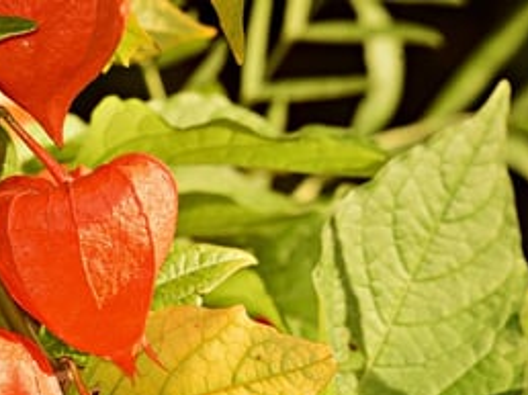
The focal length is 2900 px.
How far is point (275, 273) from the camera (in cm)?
78.4
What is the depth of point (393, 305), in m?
0.720
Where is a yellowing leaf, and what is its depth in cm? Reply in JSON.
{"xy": [215, 369], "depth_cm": 64.0}
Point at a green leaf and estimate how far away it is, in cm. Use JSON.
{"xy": [426, 303], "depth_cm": 72.0}
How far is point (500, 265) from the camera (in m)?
0.718
